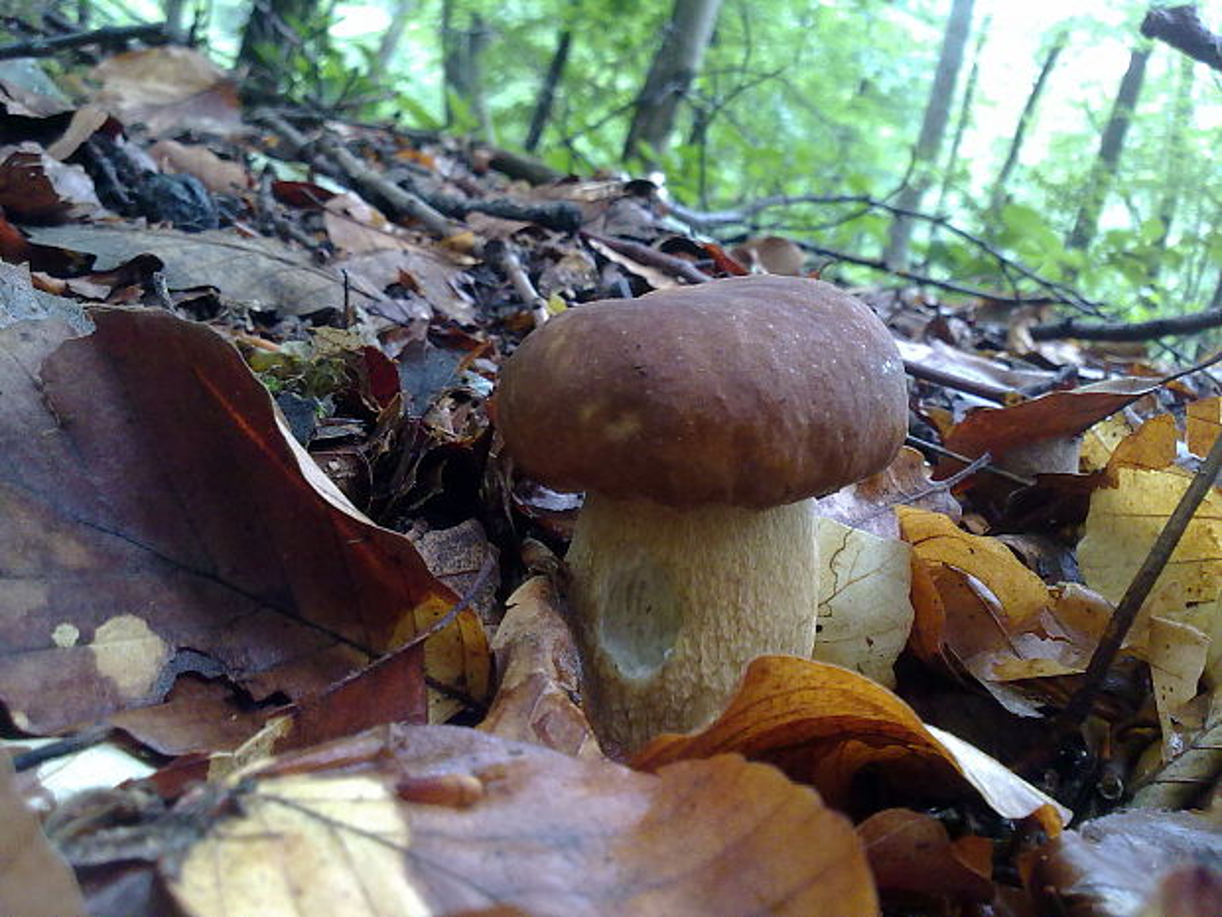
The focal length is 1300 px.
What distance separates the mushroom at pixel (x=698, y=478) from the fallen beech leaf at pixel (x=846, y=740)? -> Around 5.1 centimeters.
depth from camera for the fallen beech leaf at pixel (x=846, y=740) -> It's about 22.2 centimeters away.
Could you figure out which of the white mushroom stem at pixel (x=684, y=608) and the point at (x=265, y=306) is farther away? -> Looks like the point at (x=265, y=306).
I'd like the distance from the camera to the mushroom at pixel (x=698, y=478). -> 22.7 centimeters or so.
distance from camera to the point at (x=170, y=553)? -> It's 22.5 centimeters away.
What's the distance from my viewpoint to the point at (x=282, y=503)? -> Approximately 23.0 centimeters.
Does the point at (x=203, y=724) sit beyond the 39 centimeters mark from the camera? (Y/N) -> N
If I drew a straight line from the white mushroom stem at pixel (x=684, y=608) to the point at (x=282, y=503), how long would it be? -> Roughly 8.0 centimeters.
